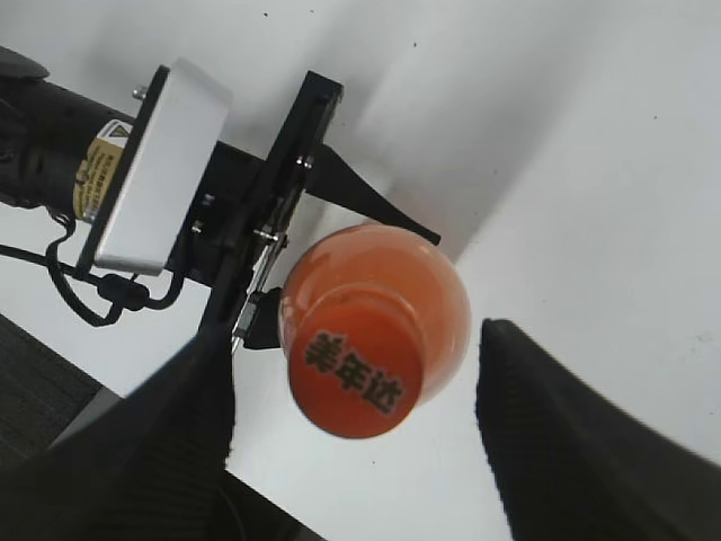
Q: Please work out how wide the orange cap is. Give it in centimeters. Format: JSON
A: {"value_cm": 2.7}
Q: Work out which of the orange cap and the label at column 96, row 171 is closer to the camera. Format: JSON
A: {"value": "orange cap"}
